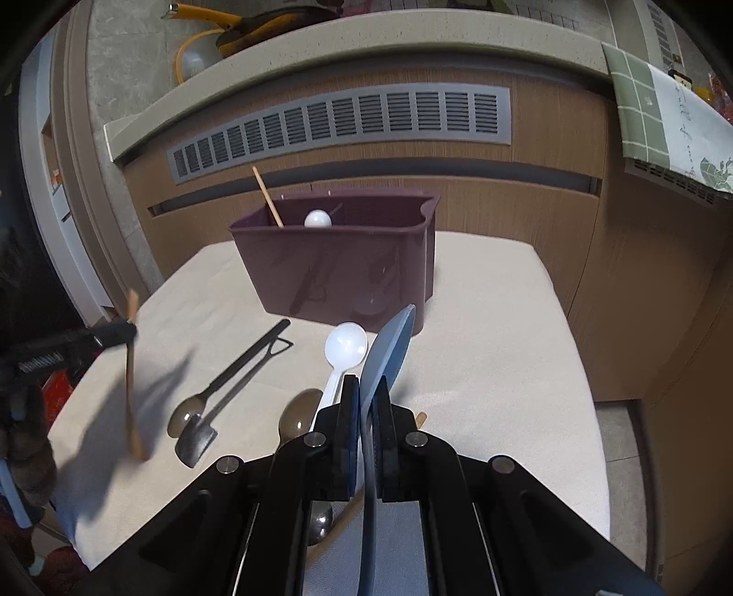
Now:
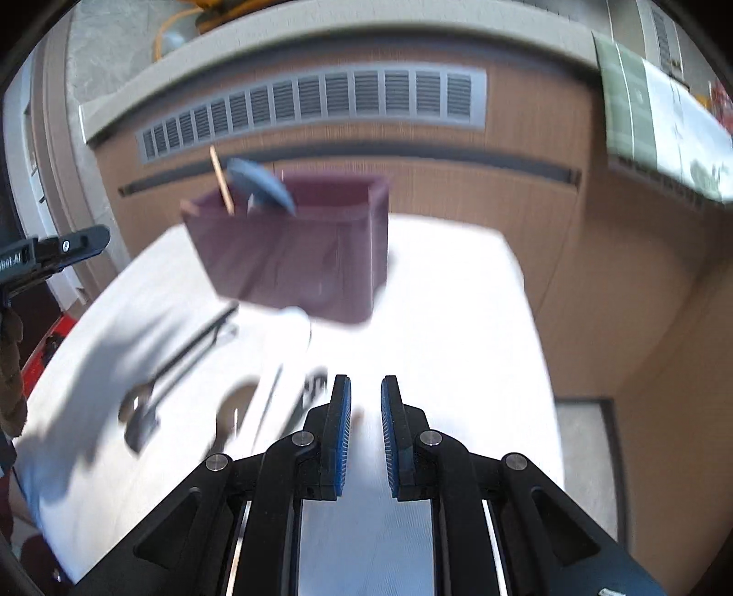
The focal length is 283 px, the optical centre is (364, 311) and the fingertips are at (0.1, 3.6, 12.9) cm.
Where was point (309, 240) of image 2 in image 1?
[361, 255]
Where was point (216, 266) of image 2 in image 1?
[265, 282]
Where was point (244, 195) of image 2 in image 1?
[297, 213]
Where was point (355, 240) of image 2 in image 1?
[411, 252]
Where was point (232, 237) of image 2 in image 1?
[281, 254]
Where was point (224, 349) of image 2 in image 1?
[280, 362]
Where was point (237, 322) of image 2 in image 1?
[290, 335]
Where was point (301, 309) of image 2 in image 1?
[356, 322]
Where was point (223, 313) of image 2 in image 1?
[277, 327]
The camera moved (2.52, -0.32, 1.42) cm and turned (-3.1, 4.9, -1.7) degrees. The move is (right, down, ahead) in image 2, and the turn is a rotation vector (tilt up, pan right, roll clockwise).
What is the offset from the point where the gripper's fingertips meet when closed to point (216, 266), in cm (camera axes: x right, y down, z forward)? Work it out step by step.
In image 1: (265, 282)
Lens distortion: too large to triangulate
Depth ≈ 24.0 cm
Right of the camera ≈ -14.0 cm
Down from the camera ≈ -4.2 cm
Offset = (right, down, depth) - fingertips = (-14.0, -4.2, 24.0) - (0.1, 3.6, 12.9) = (-14.1, -7.8, 11.1) cm
Would the fingertips close on that exact spot? no
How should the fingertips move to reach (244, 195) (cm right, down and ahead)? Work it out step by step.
In image 1: (297, 213)
Lens distortion: too large to triangulate
Depth ≈ 25.8 cm
Right of the camera ≈ -12.5 cm
Down from the camera ≈ -12.1 cm
Offset = (right, down, depth) - fingertips = (-12.5, -12.1, 25.8) - (0.1, 3.6, 12.9) = (-12.6, -15.7, 12.9) cm
Would the fingertips close on that exact spot? no
